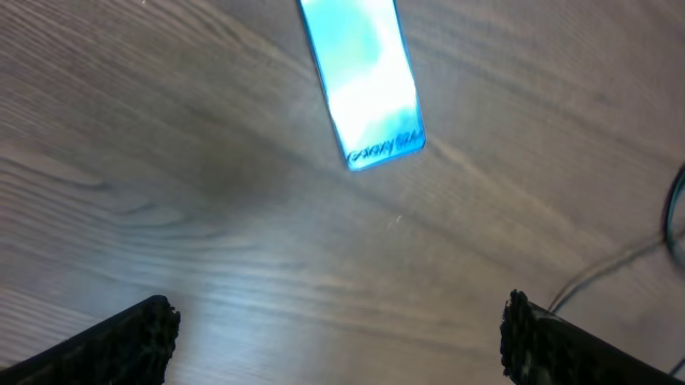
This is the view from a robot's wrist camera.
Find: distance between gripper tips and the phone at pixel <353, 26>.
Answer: 24.9 cm.
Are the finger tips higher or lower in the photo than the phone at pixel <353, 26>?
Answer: Lower.
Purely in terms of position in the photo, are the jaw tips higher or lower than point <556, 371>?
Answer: Higher.
